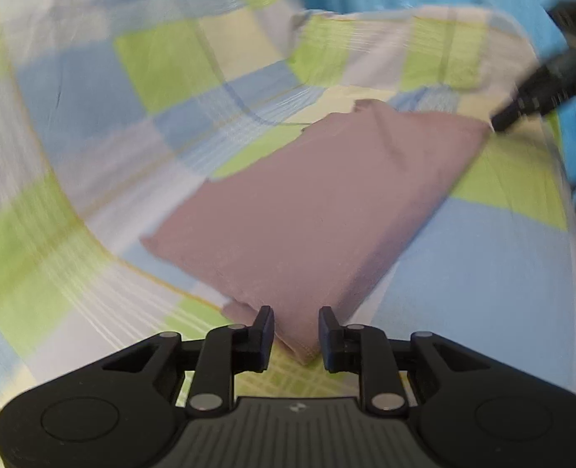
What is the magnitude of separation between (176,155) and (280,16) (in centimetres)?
43.1

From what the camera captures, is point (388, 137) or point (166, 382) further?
point (388, 137)

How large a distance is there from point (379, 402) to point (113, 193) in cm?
40.0

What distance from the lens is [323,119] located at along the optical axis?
482mm

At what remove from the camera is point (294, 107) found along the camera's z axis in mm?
572

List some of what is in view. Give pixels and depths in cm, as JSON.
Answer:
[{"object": "checked bedsheet", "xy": [94, 97], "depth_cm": 33.5}, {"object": "folded mauve cloth", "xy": [315, 205], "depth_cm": 28.8}]

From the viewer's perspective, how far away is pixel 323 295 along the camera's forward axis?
0.204 m

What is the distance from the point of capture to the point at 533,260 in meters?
0.183

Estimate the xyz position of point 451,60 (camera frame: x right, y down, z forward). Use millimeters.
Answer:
(306, -332, 465)

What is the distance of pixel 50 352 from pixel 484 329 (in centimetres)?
36.8

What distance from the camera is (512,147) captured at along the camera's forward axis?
0.302m

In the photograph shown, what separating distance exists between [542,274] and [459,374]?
0.602 ft

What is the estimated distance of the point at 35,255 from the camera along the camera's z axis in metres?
0.271

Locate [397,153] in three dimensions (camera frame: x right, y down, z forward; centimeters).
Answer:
(12.1, -9.0, 32.2)

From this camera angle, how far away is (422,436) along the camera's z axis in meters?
0.045

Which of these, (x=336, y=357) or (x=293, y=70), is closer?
(x=336, y=357)

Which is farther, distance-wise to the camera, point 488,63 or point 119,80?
point 488,63

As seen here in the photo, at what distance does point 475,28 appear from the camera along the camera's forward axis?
0.416 m
